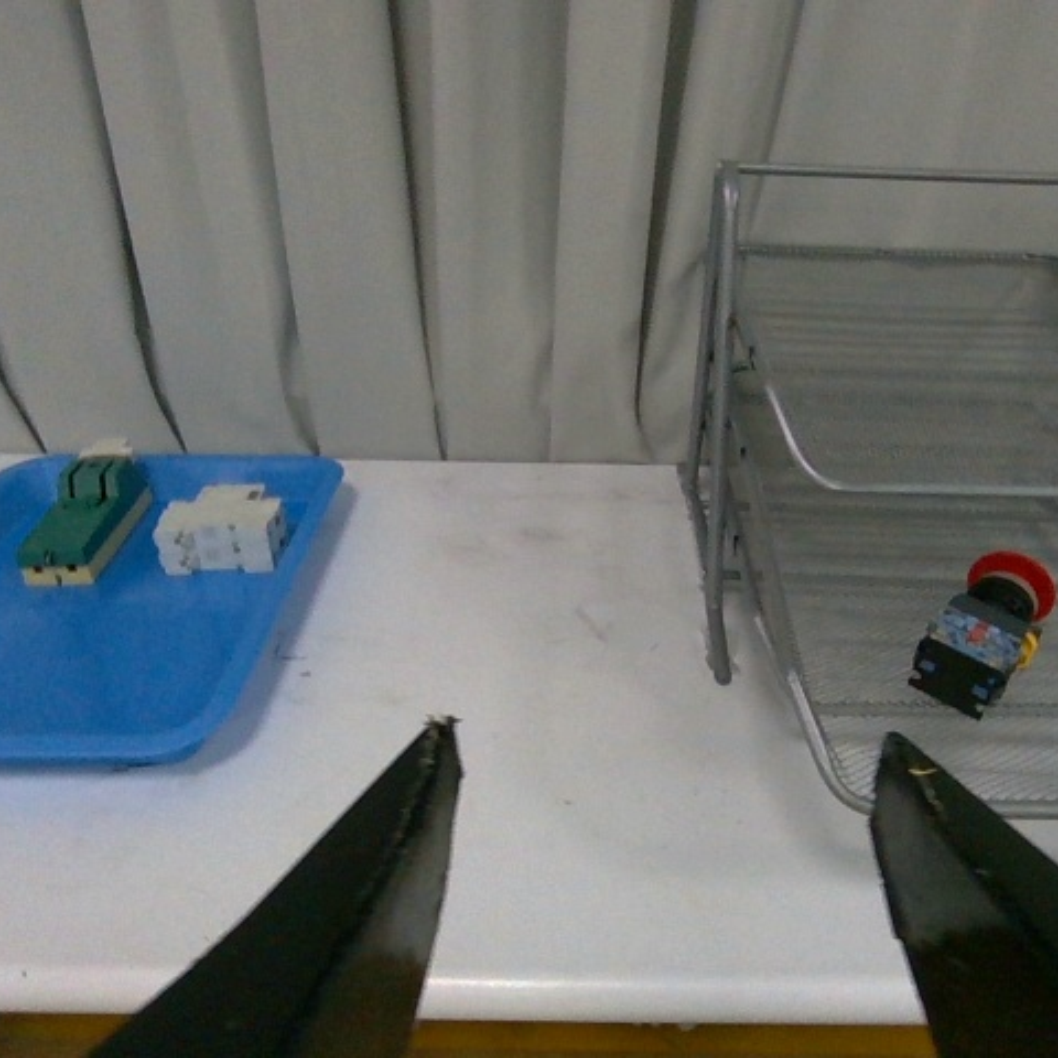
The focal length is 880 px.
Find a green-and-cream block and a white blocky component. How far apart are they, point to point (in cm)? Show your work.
Green-and-cream block: pixel (82, 521), depth ≈ 60.6 cm
White blocky component: pixel (221, 532), depth ≈ 59.3 cm
Offset across the image ≈ 10.3 cm
Depth offset = 60.6 - 59.3 = 1.3 cm
Total distance = sqrt(offset across the image^2 + depth offset^2) = sqrt(10.3^2 + 1.3^2) = 10.4 cm
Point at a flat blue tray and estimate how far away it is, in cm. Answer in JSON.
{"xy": [1, 662], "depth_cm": 52.0}
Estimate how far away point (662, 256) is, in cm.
63.4
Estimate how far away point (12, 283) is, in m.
0.659
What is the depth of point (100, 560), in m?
0.597
